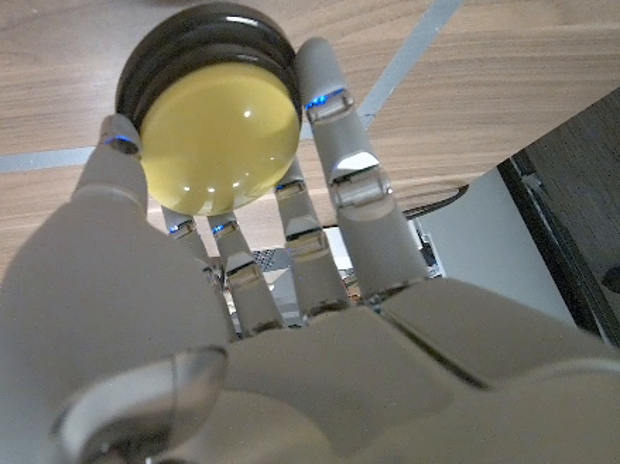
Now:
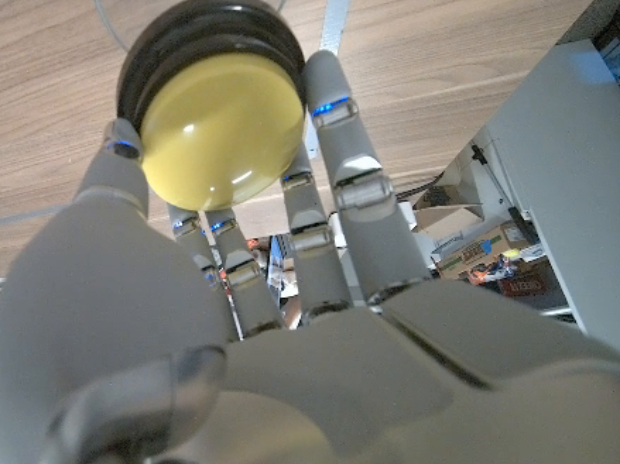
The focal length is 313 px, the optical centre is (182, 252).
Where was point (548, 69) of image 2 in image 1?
hidden
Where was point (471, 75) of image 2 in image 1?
out of view
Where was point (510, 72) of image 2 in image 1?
out of view
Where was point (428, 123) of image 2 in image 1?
[538, 94]
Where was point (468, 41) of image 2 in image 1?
out of view
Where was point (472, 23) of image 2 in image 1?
out of view
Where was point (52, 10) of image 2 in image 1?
out of view
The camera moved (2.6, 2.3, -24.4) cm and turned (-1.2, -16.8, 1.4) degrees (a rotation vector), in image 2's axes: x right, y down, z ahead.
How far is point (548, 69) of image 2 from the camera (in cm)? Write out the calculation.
Match in image 1: hidden, so can't triangulate
Estimated depth: about 114.6 cm
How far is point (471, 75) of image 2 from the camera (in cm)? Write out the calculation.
Match in image 1: out of view, so can't triangulate
Estimated depth: about 33.4 cm
